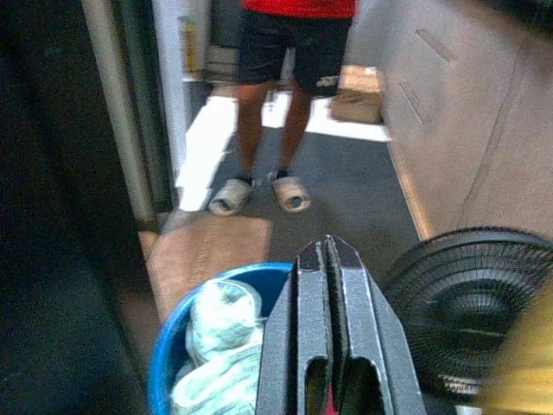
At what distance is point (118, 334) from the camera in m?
0.423

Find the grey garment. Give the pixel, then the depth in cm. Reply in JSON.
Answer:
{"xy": [216, 337], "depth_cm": 43.9}

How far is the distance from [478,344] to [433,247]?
161 millimetres

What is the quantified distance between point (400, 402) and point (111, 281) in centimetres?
38.9

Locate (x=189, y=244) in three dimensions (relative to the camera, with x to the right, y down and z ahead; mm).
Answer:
(-296, 126, 1171)

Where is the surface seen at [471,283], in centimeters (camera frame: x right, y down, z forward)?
(27.7, 11.0, 50.4)

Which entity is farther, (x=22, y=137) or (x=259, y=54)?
(x=259, y=54)

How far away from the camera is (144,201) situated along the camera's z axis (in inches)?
44.68

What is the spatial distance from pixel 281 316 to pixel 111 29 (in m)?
0.957

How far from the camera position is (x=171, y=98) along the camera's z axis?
112.7 centimetres

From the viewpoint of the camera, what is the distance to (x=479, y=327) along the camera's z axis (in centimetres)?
51.7

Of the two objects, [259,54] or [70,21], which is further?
[259,54]

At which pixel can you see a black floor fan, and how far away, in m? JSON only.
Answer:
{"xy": [475, 303], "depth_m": 0.510}

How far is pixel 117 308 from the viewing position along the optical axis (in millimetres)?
416

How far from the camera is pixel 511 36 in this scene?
0.912 meters

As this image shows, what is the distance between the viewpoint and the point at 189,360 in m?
0.471

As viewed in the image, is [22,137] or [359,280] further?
[22,137]

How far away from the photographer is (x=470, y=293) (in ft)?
1.669

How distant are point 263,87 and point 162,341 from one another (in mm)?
843
